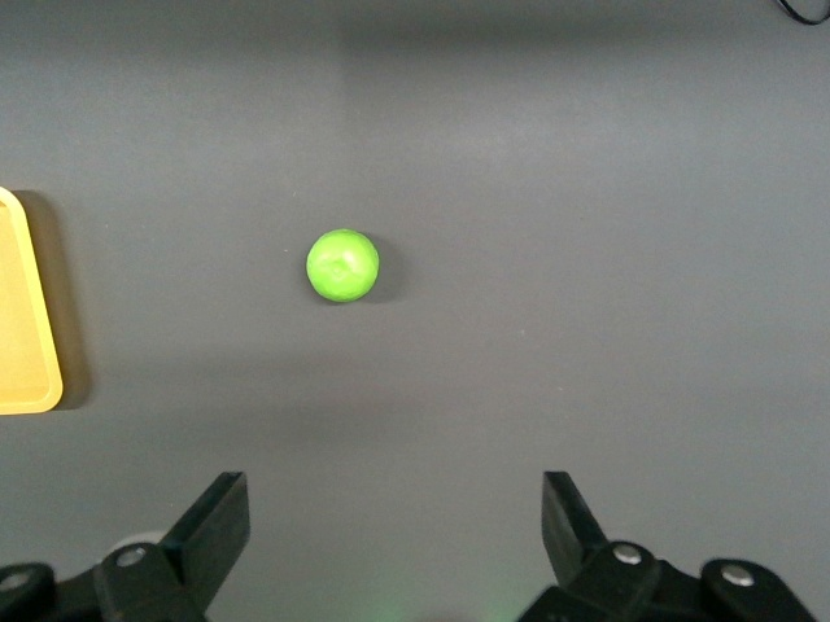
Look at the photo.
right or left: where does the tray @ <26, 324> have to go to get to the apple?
Right
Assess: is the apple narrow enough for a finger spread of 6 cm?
No
